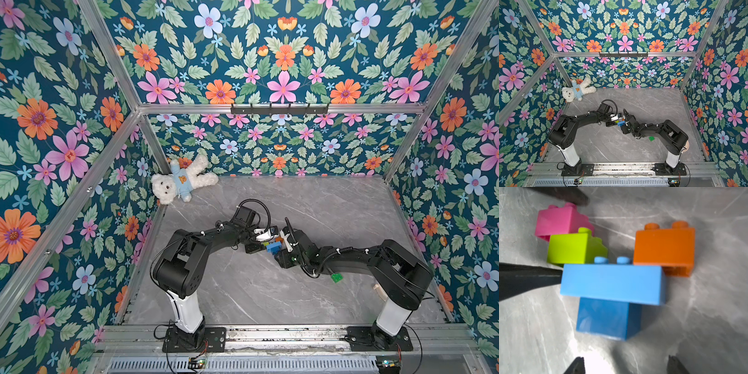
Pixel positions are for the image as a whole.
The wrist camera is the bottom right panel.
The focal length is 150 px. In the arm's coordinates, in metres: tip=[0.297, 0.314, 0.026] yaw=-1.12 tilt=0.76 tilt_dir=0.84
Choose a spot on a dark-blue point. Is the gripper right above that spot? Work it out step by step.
Dark-blue point: at (606, 317)
Going straight down, the gripper lands at: (628, 360)
Gap right in the picture ≈ -0.003 m
Gap up in the picture ≈ 0.027 m
Picture right, in the arm's axes = (cos(yaw), sin(yaw)) = (cos(-1.12), sin(-1.12)) = (0.436, -0.900)
Picture up, in the arm's axes = (-sin(yaw), cos(yaw)) = (0.900, 0.436)
Move = gap right * picture right + gap up * picture up = -0.003 * (0.436, -0.900) + 0.027 * (0.900, 0.436) = (0.023, 0.014) m
Goal = tip + move = (0.297, 0.314) + (0.023, 0.014) = (0.320, 0.328) m
Distance to move = sqrt(0.023^2 + 0.014^2) = 0.027 m
Lined up (within 0.02 m)? 0.027 >= 0.02, so no
